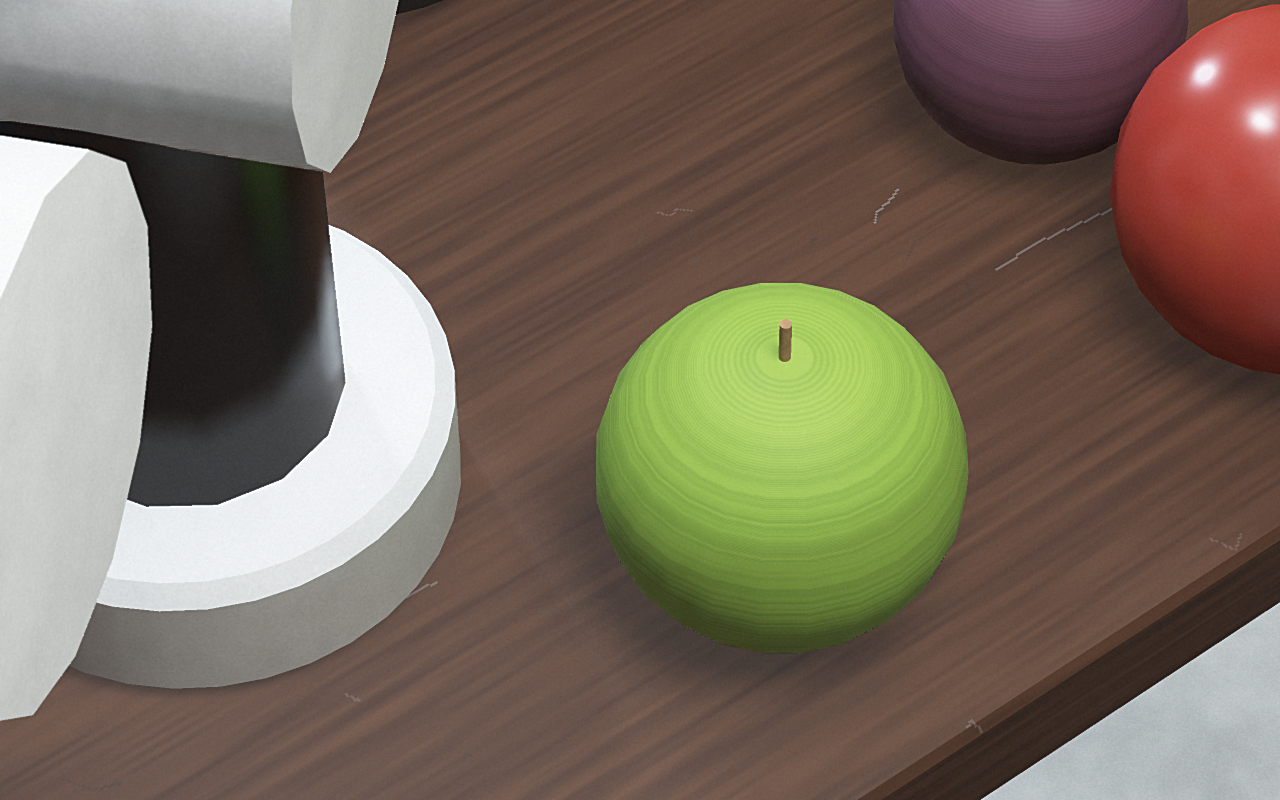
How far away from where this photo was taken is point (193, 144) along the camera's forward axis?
0.669 meters

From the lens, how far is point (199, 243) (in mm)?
709

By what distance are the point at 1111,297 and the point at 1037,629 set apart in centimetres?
9.4

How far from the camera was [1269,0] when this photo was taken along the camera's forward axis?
906 mm

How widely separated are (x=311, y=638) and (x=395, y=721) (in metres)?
0.024

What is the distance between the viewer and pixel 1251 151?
2.563 ft

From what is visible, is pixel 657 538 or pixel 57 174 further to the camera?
pixel 657 538

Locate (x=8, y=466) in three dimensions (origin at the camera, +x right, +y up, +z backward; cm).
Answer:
(-8.8, -0.9, -52.4)

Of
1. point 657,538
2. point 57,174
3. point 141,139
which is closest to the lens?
point 57,174

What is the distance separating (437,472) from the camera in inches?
30.74

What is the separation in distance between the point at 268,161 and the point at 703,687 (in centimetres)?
16.4

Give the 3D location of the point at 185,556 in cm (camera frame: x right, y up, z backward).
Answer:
(-9.2, -3.2, -76.0)

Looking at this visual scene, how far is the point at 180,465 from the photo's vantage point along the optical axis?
0.757 meters

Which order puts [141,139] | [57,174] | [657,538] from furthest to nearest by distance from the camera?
[657,538] → [141,139] → [57,174]

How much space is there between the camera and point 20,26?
651 millimetres

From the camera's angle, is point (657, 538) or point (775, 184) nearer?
point (657, 538)

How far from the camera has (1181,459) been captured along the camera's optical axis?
818mm

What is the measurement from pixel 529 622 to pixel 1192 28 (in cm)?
23.3

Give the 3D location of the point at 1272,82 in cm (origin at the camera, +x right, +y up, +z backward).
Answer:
(13.2, 6.6, -78.7)

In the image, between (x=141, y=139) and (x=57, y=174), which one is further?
(x=141, y=139)

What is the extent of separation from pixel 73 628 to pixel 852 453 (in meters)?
0.213

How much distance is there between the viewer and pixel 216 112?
0.656 m

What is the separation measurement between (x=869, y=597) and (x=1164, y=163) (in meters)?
0.118
